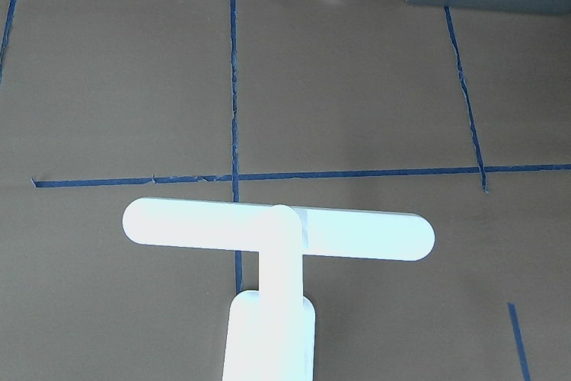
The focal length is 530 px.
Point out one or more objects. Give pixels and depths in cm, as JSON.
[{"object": "white desk lamp", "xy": [271, 330], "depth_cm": 42.5}]
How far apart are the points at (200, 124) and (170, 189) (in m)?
0.119
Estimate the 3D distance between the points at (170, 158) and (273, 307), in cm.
45.4
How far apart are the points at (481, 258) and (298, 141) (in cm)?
33.4
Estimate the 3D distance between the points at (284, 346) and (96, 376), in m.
0.419
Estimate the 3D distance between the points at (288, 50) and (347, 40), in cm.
11.1
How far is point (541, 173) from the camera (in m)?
0.855
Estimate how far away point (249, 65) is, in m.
0.919
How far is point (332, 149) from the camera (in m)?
0.864
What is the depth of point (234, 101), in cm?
88.8
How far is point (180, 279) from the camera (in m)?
0.773
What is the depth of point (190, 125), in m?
0.871
